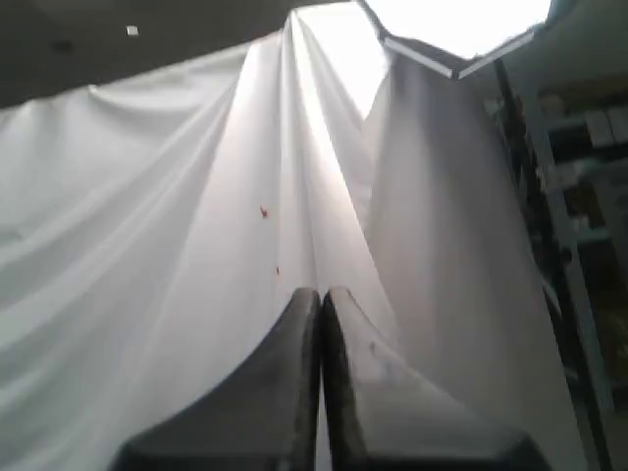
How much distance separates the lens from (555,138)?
2581 mm

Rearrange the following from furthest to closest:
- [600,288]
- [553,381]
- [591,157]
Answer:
[600,288] → [591,157] → [553,381]

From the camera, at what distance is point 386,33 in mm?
861

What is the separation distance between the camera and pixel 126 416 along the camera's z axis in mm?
817

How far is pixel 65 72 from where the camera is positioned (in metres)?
2.970

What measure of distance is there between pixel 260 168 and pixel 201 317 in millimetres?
284

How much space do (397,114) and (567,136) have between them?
2073 millimetres

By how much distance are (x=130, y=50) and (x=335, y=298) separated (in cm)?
302.9

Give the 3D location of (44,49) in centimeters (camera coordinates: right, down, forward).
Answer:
(-155.1, -95.6, 282.3)

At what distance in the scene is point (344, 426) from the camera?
0.067m

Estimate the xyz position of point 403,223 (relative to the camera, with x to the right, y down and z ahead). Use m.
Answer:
(0.161, 0.015, 0.858)

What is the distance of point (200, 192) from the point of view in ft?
2.887

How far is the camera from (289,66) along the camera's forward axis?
87.3cm

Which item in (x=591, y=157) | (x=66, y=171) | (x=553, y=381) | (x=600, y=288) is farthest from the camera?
(x=600, y=288)

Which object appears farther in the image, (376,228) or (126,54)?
(126,54)

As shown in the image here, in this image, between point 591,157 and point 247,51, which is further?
point 591,157

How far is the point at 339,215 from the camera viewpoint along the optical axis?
0.808m

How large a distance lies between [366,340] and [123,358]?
34.14 inches

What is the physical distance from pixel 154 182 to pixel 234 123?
0.593ft

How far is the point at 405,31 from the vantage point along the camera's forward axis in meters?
0.824

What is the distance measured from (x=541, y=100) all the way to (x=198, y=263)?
2.362 metres

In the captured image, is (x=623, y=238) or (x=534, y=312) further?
(x=623, y=238)

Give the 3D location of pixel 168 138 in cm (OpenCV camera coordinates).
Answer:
(-26.6, -14.0, 89.2)
